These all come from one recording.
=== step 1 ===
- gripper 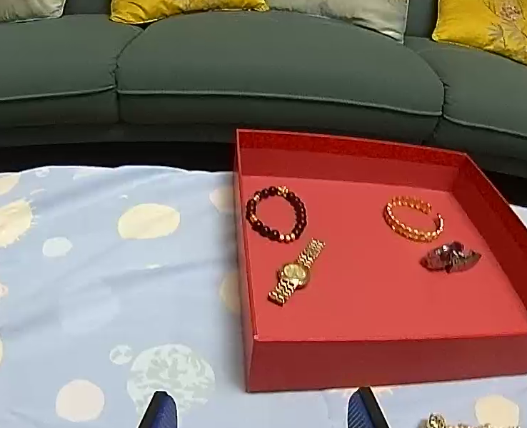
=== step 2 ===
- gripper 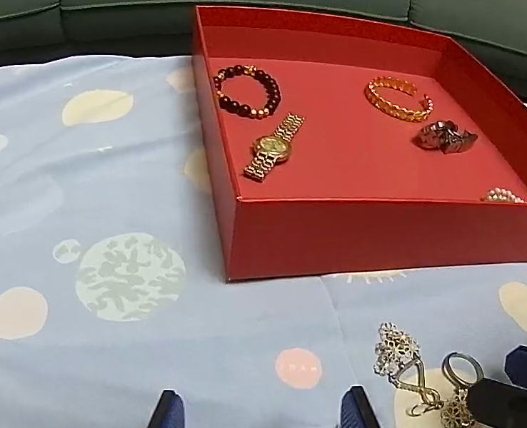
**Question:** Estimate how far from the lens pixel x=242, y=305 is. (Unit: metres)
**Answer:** 0.191 m.

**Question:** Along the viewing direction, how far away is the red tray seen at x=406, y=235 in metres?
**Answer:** 0.197 m.

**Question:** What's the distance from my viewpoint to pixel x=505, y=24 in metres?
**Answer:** 0.887 m.

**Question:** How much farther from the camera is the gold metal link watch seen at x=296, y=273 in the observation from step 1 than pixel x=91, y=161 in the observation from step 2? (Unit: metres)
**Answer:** 0.064 m.

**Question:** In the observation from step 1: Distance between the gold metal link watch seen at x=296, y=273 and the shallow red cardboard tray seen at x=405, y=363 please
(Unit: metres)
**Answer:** 0.107 m.

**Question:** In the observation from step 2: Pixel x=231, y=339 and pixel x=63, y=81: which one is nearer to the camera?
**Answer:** Pixel x=231, y=339.

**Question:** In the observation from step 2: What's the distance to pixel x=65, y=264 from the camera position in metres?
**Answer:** 0.195 m.

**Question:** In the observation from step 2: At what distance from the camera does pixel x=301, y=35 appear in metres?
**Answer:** 0.362 m.

